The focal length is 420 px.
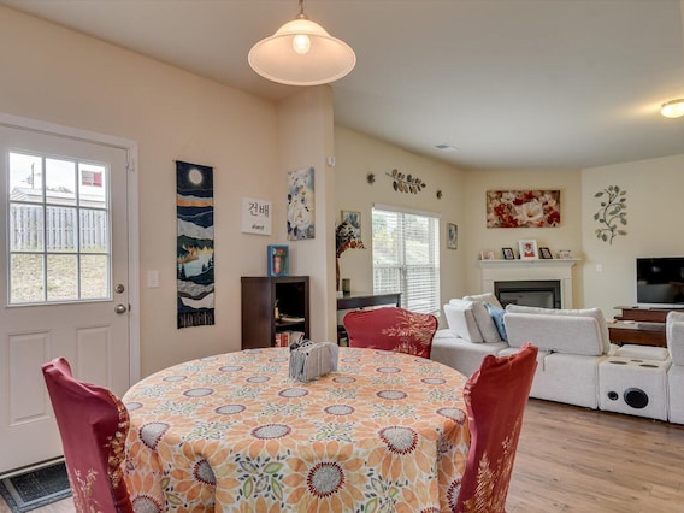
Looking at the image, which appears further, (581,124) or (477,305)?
(581,124)

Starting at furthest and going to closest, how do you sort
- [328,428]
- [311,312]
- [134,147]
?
[311,312]
[134,147]
[328,428]

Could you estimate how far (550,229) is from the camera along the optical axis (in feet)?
22.5

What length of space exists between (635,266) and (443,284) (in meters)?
2.81

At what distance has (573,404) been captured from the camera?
3379 mm

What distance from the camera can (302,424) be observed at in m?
1.08

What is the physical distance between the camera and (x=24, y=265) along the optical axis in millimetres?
2386

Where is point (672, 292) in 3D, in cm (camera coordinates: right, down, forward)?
(450, 49, 579)

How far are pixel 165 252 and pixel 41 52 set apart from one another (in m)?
1.40

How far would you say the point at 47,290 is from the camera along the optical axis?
2469mm

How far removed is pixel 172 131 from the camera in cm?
308

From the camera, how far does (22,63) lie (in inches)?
94.8

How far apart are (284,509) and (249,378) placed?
0.66 m

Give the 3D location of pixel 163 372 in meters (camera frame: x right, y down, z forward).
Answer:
(-0.71, 0.46, 1.65)

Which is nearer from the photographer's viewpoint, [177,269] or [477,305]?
[177,269]

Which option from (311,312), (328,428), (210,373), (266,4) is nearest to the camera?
(328,428)

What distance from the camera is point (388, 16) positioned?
251cm

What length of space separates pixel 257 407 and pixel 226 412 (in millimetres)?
87

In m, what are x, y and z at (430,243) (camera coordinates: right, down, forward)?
(1.27, -0.18, 6.05)

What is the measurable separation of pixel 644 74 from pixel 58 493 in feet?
16.0

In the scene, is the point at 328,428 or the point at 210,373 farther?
the point at 210,373

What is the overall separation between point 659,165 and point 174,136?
21.4 ft

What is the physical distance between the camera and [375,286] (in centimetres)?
501
